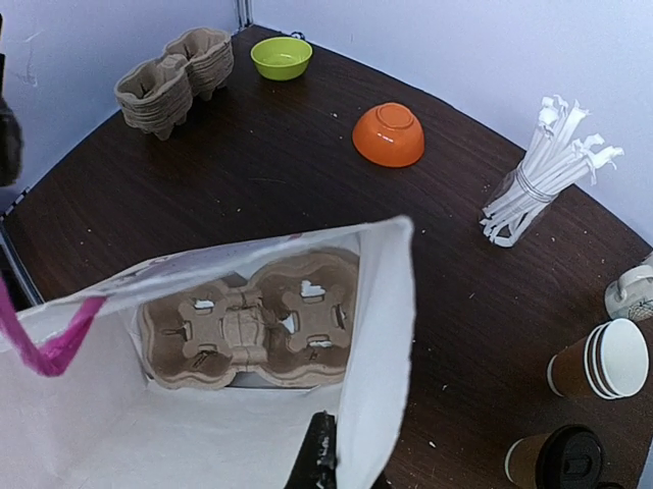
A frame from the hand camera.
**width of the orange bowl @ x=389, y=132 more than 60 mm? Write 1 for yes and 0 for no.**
1

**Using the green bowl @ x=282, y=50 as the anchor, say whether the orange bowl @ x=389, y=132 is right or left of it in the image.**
right

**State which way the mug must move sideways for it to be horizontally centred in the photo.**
left

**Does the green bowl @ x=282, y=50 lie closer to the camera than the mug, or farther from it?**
farther

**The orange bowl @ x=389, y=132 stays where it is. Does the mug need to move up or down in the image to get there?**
up

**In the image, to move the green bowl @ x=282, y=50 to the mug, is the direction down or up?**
down

